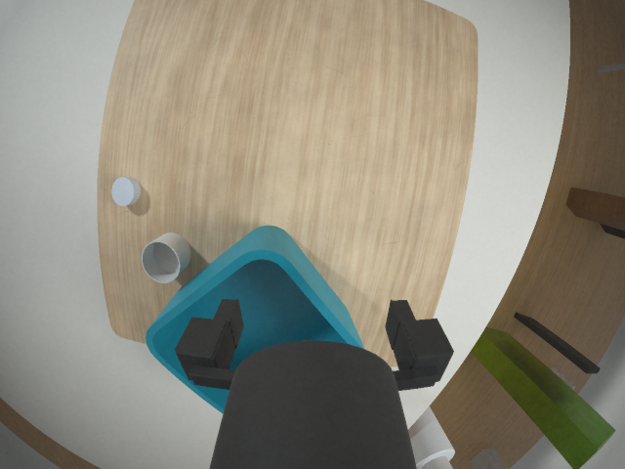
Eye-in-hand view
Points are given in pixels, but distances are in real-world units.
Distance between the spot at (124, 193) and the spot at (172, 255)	7.0 centimetres
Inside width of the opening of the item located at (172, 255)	3.4 centimetres
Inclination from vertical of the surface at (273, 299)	90 deg
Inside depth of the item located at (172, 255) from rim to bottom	2.1 centimetres
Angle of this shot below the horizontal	75 deg
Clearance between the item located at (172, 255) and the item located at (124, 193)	4.0 centimetres
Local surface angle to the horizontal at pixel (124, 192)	0 deg
